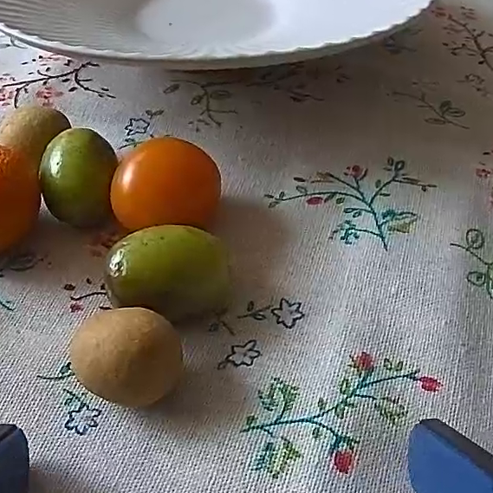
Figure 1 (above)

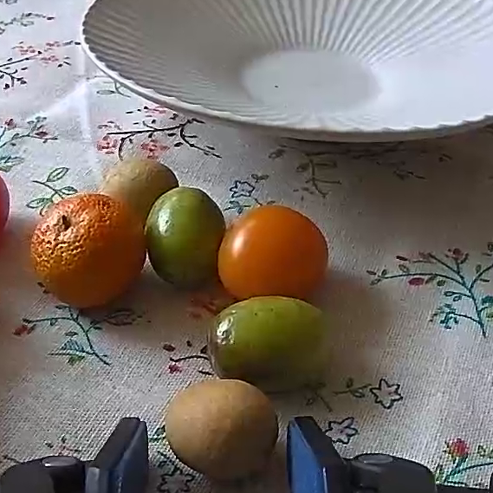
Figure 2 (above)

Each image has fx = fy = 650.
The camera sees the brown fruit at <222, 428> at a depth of 15cm.
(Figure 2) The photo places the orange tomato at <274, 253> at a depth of 19cm.
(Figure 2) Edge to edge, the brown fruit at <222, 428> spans 3cm.
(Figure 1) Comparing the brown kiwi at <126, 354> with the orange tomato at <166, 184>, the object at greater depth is the orange tomato.
